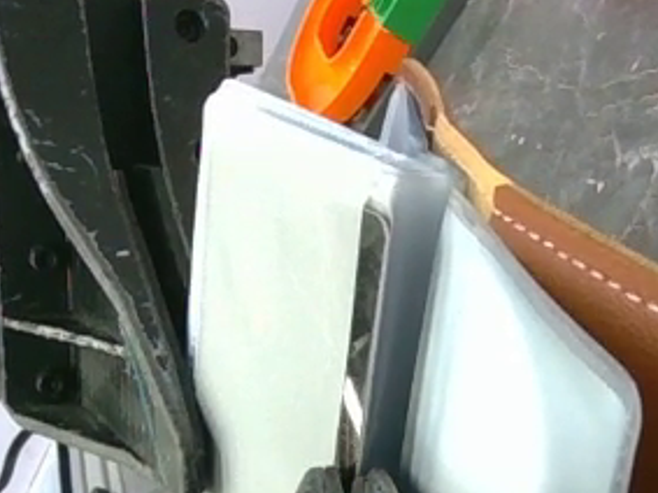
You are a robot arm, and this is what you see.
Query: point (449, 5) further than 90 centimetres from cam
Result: no
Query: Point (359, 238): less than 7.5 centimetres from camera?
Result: no
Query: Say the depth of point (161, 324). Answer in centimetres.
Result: Somewhere near 19.8 centimetres.
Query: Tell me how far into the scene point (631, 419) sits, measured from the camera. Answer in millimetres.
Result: 109 millimetres or so.
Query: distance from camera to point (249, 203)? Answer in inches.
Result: The camera is 6.7 inches from point (249, 203).
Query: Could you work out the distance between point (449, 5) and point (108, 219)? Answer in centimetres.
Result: The distance is about 29.4 centimetres.
